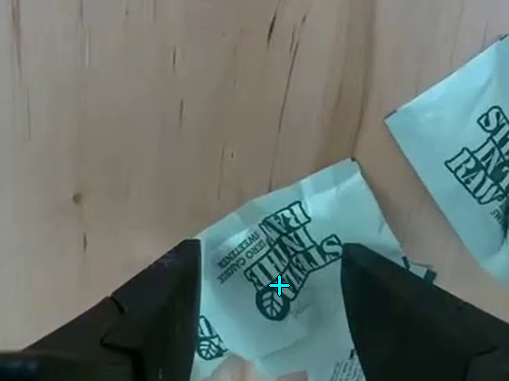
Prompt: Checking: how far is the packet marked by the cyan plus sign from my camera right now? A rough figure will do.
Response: around 5 in

